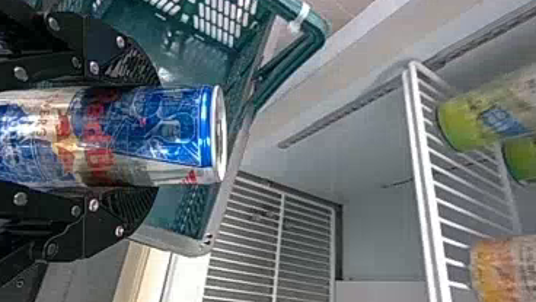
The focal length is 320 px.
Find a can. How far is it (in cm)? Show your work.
Pixel: (514, 107)
Edges: (497, 79), (518, 135)
Size in the image = √((518 − 497)² + (135 − 79)²) = 60 px
Actual size ≈ 5.4 cm
Depth = focal length × actual size / size in the image = 320 × 5.4 / 60 = 28.8 cm
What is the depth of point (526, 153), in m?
0.37
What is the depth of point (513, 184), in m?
0.40
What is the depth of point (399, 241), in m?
0.67
